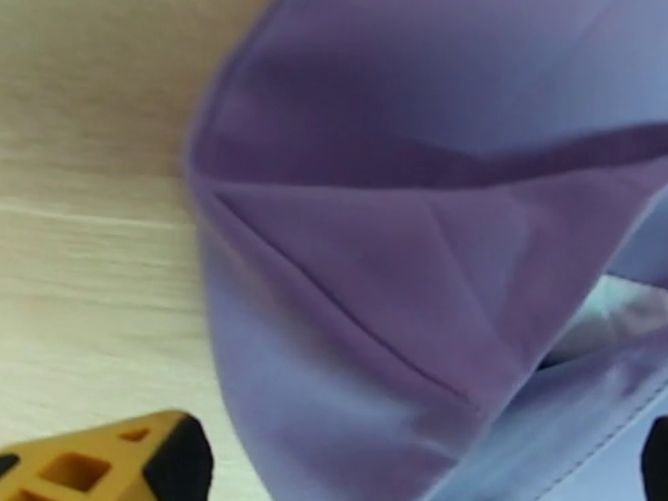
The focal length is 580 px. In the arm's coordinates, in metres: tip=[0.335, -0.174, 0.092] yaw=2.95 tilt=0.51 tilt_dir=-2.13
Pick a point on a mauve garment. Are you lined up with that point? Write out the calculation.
Mauve garment: pixel (619, 42)
Spot straight below the gripper: (370, 325)
Gap right in the image ≈ 0.085 m
Gap up in the image ≈ 0.094 m
Image right, in the arm's axes = (cos(yaw), sin(yaw)) = (cos(2.95), sin(2.95)) = (-0.982, 0.190)
Image up, in the arm's axes = (-sin(yaw), cos(yaw)) = (-0.190, -0.982)
Move = gap right × image right + gap up × image up = 0.085 × (-0.982, 0.190) + 0.094 × (-0.190, -0.982) = (-0.101, -0.076) m
Goal = tip + move = (0.335, -0.174) + (-0.101, -0.076) = (0.234, -0.250) m
Distance to move = √((-0.101)² + (-0.076)²) = 0.126 m
Lined up (within 0.02 m)? 0.126 ≥ 0.02, so no
